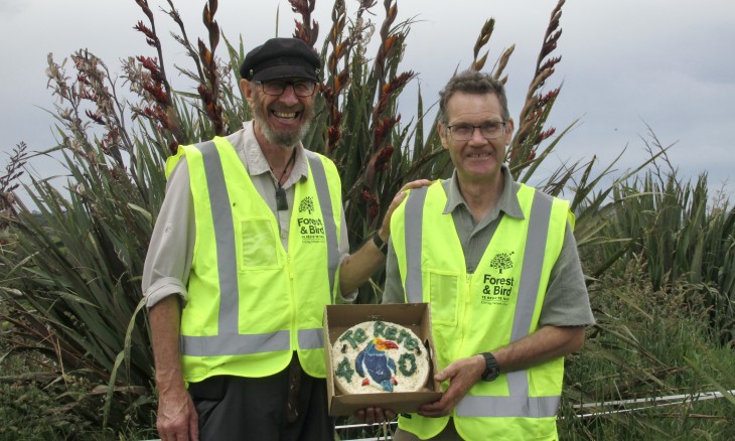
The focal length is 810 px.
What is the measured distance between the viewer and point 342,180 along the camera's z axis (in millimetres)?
4828

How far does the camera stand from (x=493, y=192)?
9.37 feet

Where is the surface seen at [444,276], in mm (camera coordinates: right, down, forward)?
(261, 189, 2754)

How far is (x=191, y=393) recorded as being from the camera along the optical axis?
2.81 m

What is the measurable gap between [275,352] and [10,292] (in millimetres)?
2934

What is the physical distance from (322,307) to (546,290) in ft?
2.54

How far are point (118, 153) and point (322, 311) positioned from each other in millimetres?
2685

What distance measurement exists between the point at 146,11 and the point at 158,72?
351 millimetres

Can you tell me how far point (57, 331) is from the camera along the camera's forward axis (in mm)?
4961

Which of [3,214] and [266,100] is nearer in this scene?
[266,100]

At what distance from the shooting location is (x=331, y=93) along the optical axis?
13.7 ft

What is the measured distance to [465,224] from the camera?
283 centimetres

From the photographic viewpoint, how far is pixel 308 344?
9.23ft

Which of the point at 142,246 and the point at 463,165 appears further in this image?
the point at 142,246

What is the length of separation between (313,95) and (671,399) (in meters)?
2.80

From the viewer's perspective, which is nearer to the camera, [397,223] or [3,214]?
[397,223]

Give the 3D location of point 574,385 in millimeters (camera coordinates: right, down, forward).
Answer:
(1155, 919, 4543)

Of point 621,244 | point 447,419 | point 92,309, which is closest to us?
point 447,419

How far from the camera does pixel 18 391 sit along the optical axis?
4.61 m

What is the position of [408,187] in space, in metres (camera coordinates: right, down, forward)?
(0.15, -0.12, 3.00)

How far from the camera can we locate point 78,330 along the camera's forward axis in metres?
4.98

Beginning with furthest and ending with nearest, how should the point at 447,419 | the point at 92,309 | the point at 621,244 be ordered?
the point at 621,244
the point at 92,309
the point at 447,419

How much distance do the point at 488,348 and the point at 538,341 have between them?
0.53 feet
